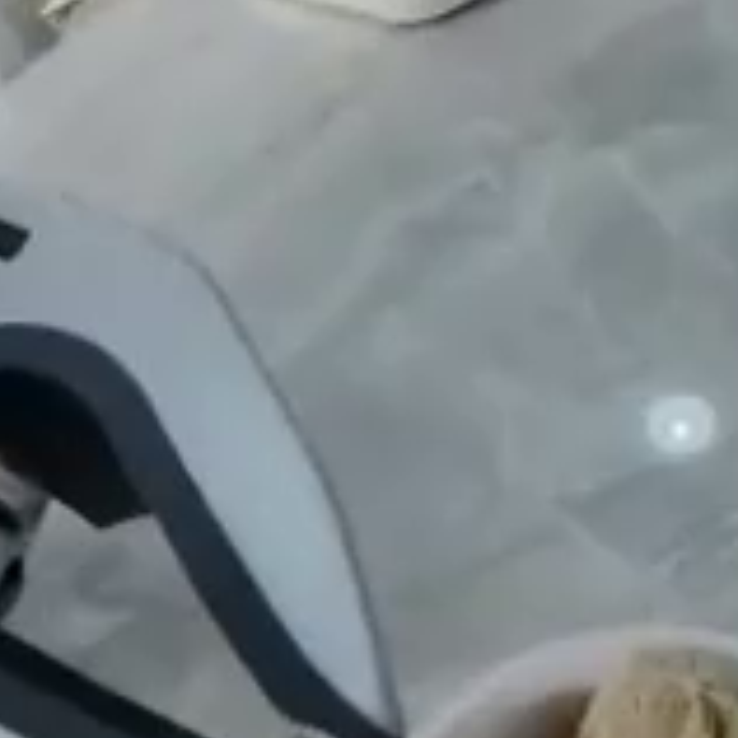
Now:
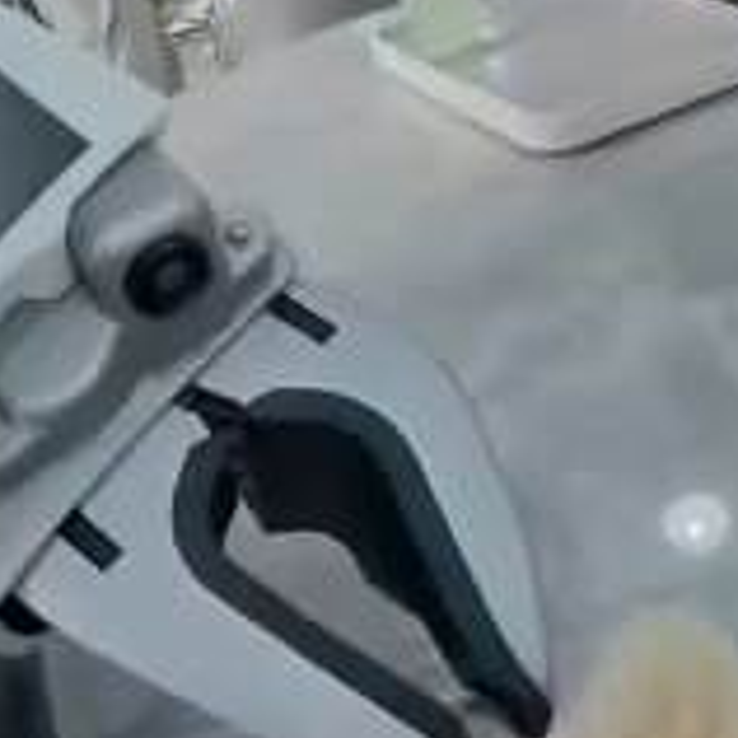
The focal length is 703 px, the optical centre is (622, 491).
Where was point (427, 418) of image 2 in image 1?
[169, 334]
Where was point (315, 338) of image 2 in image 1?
[2, 255]
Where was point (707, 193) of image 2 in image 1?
[608, 33]
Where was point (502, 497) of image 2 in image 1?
[291, 406]
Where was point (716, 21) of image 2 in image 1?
out of view
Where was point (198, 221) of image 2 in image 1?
out of view
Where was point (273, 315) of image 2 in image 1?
out of view
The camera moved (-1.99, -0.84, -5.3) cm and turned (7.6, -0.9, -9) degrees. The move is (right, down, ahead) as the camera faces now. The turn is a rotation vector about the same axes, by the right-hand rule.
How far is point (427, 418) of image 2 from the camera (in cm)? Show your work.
In image 1: (169, 334)
Lens distortion: too large to triangulate
Depth by eye ≈ 15.3 cm
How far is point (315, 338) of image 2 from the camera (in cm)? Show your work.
In image 1: (2, 255)
Lens distortion: too large to triangulate
Depth by eye ≈ 14.9 cm
